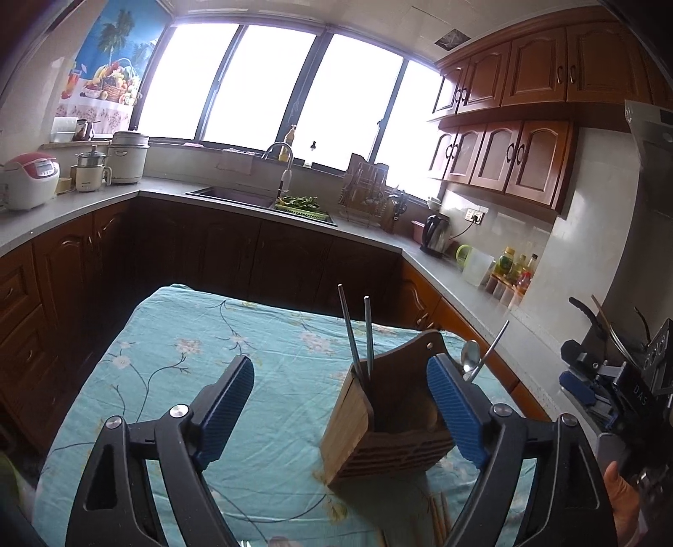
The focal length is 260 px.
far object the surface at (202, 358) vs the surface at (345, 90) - The surface at (345, 90)
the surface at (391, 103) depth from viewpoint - 1.5 m
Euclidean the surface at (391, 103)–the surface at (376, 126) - 0.2 m
